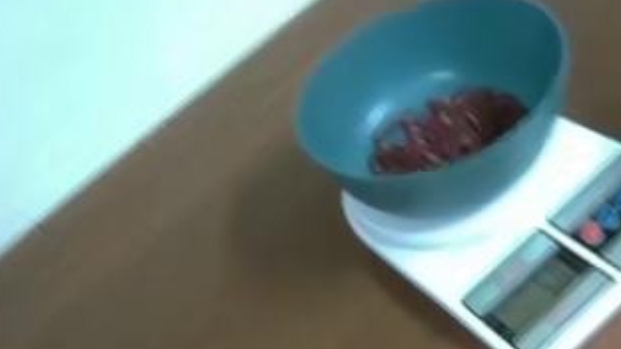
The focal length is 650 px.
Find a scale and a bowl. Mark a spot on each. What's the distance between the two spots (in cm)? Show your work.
Scale: at (536, 264), depth ~ 38.3 cm
Bowl: at (482, 36), depth ~ 44.1 cm
Difference in the image plane ~ 15.4 cm
Depth difference = 44.1 - 38.3 = 5.8 cm
Total distance = sqrt(difference in the image plane**2 + depth difference**2) = sqrt(15.4**2 + 5.8**2) = 16.5 cm
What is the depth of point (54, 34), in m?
0.60
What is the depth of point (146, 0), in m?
0.63
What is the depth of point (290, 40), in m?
0.69
